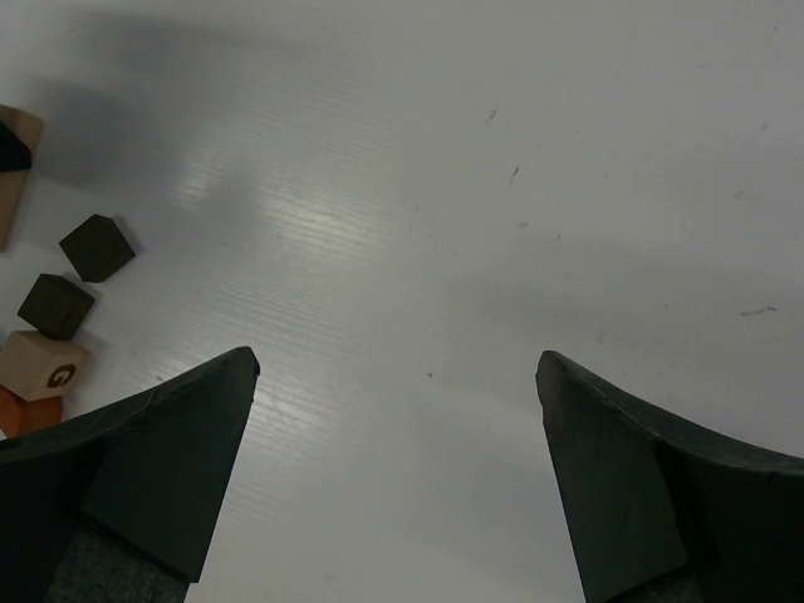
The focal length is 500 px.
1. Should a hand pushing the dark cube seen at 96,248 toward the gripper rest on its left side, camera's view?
Yes.
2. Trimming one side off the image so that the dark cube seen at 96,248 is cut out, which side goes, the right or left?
Left.
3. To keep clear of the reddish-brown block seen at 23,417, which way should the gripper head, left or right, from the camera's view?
Right.
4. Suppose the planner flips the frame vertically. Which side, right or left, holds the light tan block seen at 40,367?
Left.
